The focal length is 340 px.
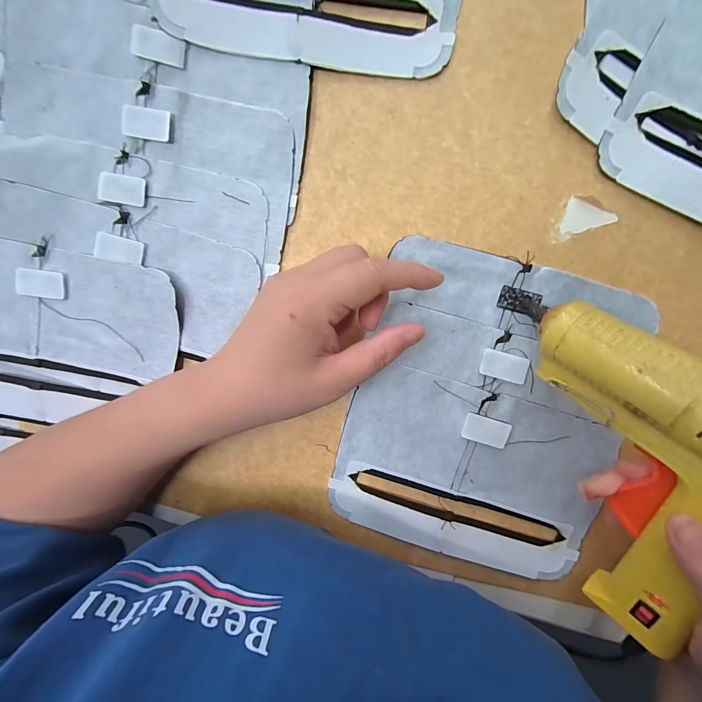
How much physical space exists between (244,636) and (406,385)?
0.170 metres

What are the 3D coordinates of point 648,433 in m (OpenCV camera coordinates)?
(0.156, 0.043, 0.180)

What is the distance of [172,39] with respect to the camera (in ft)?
0.737

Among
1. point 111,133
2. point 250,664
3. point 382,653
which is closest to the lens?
point 250,664

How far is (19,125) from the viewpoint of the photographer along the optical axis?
0.237 metres

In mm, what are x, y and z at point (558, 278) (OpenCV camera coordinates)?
(146, -51, 241)

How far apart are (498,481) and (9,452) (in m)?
0.339

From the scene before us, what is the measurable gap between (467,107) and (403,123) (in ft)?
0.144

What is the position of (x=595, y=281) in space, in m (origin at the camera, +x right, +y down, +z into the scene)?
(0.173, -0.049, 0.242)

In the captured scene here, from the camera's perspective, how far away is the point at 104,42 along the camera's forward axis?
0.225 metres

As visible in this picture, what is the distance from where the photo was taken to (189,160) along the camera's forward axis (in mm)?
238

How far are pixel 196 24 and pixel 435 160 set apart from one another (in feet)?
0.590

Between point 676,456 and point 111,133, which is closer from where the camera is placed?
point 676,456

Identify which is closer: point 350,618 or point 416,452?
point 350,618

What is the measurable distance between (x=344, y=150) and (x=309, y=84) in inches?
1.86

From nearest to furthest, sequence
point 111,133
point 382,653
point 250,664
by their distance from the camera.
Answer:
point 250,664, point 382,653, point 111,133

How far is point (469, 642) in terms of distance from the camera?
0.650 ft

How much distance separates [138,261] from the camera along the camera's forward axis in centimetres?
24.2

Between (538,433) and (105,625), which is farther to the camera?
(538,433)

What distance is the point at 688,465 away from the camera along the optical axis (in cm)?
16.9

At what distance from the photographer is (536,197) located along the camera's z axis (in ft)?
0.776

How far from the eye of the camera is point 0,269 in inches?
9.61

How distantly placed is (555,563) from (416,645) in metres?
0.144
